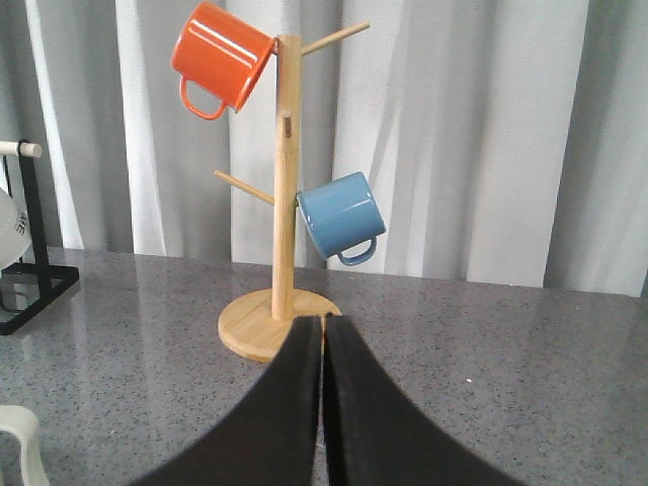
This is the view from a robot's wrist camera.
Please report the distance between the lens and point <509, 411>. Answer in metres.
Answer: Roughly 0.423m from the viewpoint.
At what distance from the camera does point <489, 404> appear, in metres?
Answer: Somewhere near 0.430m.
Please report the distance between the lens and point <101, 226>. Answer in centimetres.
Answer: Roughly 70.5cm.
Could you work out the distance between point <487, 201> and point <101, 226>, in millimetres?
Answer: About 525mm.
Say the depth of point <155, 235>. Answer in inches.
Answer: About 26.7in from the camera.
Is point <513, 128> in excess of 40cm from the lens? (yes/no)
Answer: Yes.
